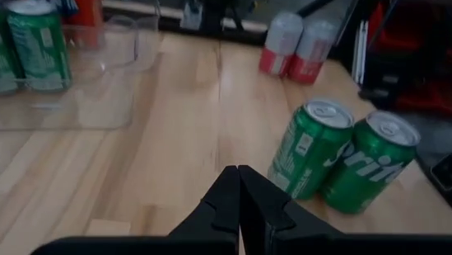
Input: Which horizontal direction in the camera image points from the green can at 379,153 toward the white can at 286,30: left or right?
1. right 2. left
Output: 2
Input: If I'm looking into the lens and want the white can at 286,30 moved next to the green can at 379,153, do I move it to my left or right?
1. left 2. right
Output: 1
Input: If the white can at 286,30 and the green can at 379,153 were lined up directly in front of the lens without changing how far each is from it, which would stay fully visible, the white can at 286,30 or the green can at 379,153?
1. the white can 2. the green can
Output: 2
